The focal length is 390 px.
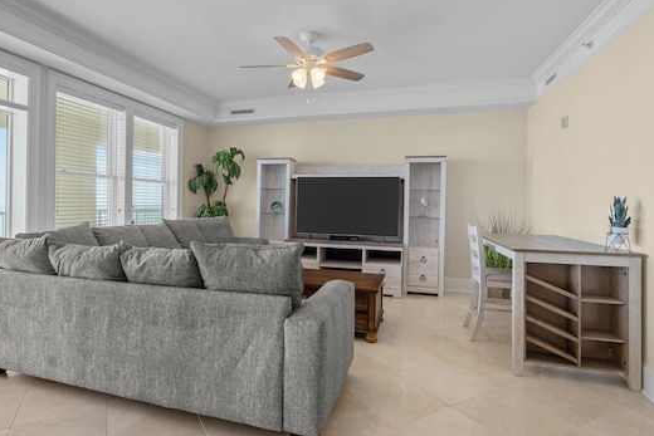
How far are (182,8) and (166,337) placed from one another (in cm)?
252

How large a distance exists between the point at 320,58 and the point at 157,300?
7.98 feet

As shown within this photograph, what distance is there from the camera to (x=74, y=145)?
3.90 metres

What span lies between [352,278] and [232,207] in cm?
320

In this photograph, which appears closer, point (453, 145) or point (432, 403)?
point (432, 403)

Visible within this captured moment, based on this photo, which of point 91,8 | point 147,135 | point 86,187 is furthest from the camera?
point 147,135

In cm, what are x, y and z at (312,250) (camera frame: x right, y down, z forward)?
(-23, 47, 564)

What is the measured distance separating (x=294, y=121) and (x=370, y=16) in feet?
9.46

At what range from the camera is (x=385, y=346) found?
11.0 feet

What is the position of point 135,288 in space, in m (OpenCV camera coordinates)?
(-1.06, 0.39, 2.06)

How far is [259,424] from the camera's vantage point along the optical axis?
1.88 metres

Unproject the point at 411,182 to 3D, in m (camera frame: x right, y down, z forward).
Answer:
(1.17, -0.50, 5.48)

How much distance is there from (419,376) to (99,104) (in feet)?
13.9

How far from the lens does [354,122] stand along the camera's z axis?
227 inches

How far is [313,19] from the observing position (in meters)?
3.17

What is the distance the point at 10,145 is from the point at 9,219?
0.67 meters

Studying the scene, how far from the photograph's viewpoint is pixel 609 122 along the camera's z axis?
10.4 feet

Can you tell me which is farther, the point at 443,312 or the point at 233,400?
the point at 443,312

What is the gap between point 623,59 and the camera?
117 inches

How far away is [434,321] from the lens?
4.11 meters

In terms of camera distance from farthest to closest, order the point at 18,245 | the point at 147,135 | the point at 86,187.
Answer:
the point at 147,135, the point at 86,187, the point at 18,245

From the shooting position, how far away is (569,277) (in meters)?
2.99

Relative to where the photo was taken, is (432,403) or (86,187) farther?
(86,187)
